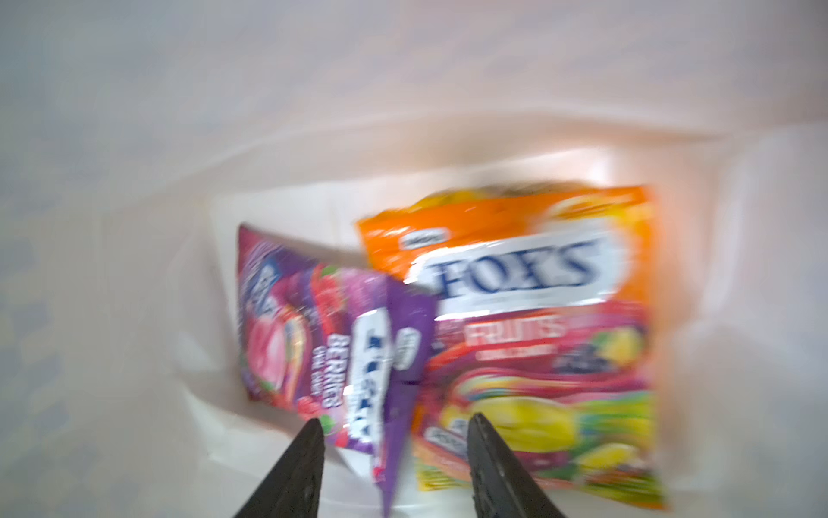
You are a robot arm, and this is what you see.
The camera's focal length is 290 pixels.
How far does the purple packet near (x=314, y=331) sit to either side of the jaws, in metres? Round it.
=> Approximately 0.05 m to the left.
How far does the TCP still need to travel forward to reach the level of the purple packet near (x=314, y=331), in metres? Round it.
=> Roughly 0.09 m.
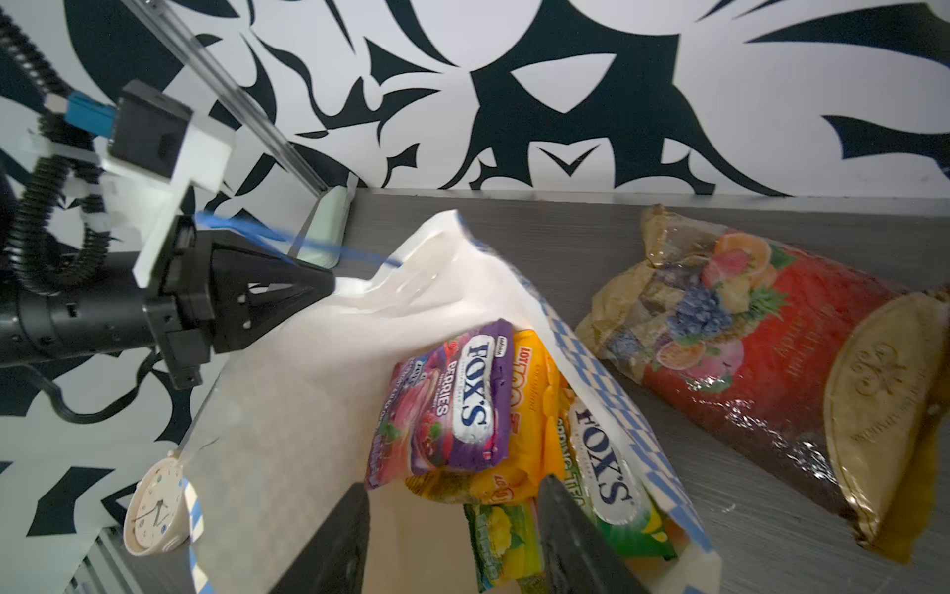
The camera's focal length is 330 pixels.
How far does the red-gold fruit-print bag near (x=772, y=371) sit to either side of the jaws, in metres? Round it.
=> Approximately 0.26 m to the right.
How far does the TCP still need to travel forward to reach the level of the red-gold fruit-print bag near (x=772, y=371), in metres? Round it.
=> Roughly 0.15 m.
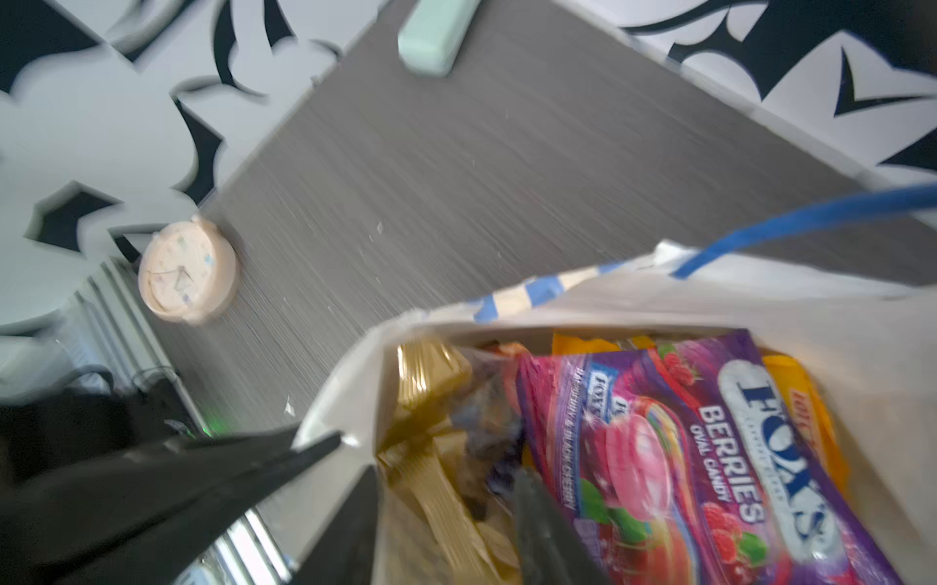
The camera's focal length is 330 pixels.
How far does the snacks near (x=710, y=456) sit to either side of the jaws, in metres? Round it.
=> Approximately 0.14 m to the right.
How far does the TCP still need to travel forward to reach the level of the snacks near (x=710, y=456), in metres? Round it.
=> Roughly 0.06 m.
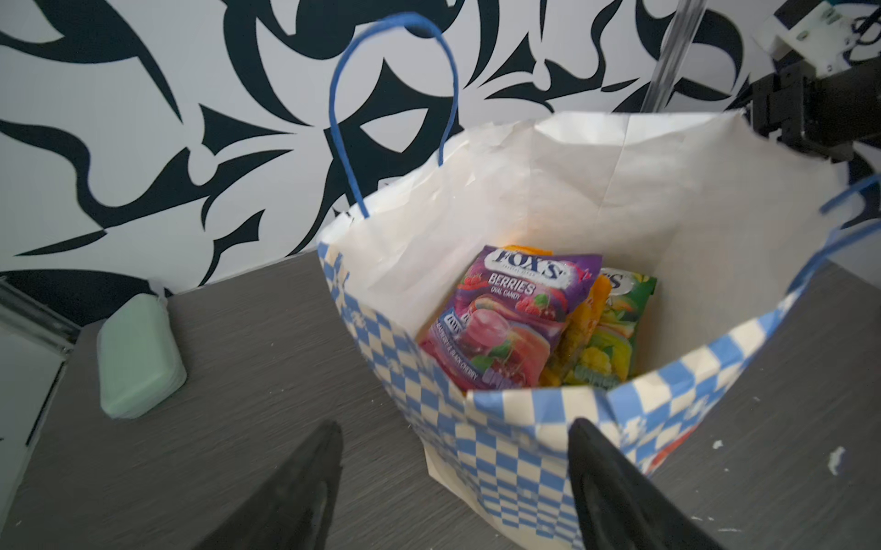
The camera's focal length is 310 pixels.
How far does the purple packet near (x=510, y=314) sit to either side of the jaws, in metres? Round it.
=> Approximately 0.06 m to the right.
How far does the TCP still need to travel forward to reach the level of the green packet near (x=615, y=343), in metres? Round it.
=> Roughly 0.17 m.
